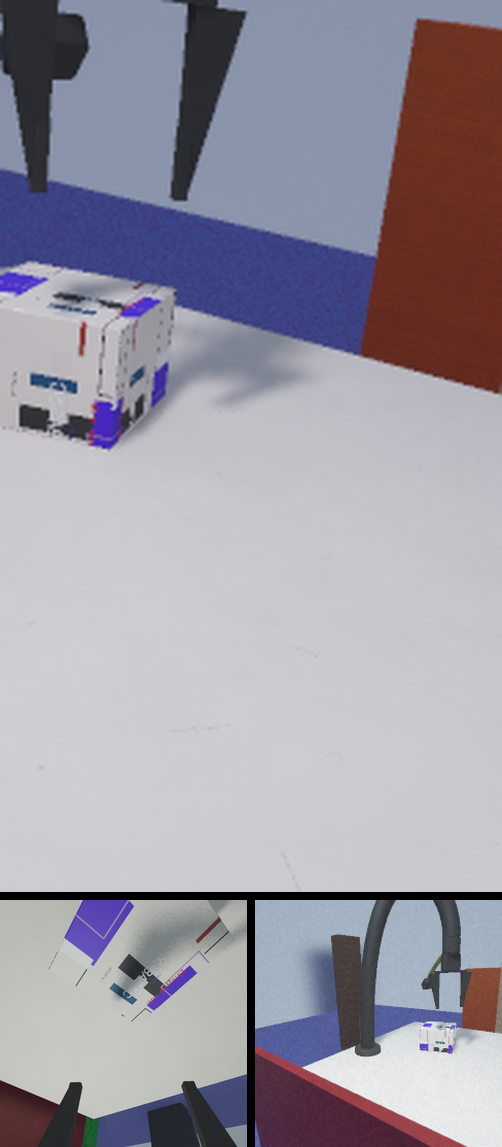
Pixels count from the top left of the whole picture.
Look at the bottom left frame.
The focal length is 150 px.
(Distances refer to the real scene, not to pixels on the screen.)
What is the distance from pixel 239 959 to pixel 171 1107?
2784 mm

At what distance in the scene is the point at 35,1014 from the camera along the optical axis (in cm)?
25.8

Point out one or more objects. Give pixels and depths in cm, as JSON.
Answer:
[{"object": "box", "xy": [139, 950], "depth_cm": 12.4}]

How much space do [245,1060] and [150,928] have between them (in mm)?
385

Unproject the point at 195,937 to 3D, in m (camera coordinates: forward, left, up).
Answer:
(0.118, -0.056, 0.067)

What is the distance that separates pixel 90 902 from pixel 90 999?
0.148 meters

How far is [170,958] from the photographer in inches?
5.06

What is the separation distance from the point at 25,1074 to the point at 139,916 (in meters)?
0.424

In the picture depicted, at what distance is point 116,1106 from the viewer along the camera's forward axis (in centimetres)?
50.9

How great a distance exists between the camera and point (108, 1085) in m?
0.419

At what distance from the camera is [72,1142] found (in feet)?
1.725

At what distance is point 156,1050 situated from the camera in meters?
0.325

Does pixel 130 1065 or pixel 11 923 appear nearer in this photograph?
pixel 11 923

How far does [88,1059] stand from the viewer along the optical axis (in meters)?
0.341

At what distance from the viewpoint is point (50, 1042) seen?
0.303 meters

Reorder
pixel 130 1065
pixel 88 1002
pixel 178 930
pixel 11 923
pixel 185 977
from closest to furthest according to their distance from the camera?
pixel 178 930, pixel 185 977, pixel 11 923, pixel 88 1002, pixel 130 1065

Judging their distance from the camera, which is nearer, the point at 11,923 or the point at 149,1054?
the point at 11,923

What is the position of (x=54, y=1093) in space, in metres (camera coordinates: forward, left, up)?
(0.443, 0.200, -0.204)
